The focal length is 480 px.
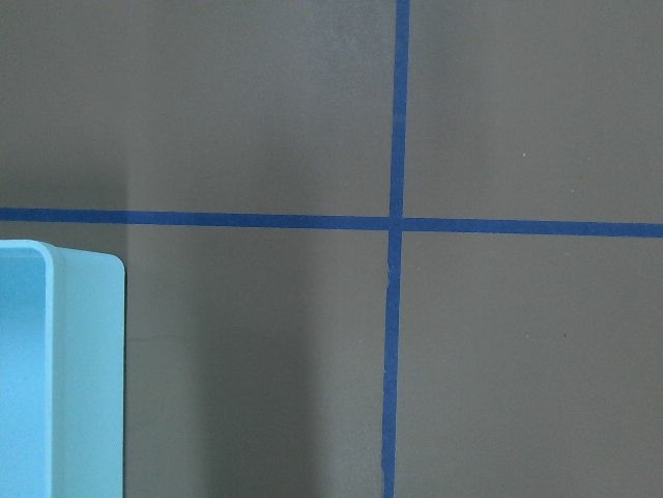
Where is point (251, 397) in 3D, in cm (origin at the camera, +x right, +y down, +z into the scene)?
(-6.2, 11.7, 37.1)

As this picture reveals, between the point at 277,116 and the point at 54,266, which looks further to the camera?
the point at 277,116

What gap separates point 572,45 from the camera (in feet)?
1.177

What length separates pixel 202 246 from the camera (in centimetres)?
37.1

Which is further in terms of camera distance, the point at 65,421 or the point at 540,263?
the point at 540,263

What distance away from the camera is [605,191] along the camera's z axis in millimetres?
359

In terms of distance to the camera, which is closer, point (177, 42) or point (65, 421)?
point (65, 421)

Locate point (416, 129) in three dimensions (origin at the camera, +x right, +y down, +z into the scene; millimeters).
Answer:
(65, -90, 364)

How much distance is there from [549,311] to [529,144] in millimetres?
127

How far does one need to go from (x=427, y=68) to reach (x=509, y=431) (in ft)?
0.925

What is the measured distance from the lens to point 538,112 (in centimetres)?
36.0

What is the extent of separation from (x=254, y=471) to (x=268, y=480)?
0.013 metres

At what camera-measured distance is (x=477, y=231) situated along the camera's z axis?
363 mm

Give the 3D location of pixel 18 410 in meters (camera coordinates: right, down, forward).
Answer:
(-0.247, 0.128, 0.375)

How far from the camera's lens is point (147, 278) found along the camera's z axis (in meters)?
0.373

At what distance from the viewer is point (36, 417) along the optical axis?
374mm

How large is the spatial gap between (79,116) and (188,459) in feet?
0.923

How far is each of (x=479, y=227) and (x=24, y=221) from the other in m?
0.355

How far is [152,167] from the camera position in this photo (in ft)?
1.222

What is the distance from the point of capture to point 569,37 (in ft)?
1.177

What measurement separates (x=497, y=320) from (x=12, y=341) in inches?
14.87
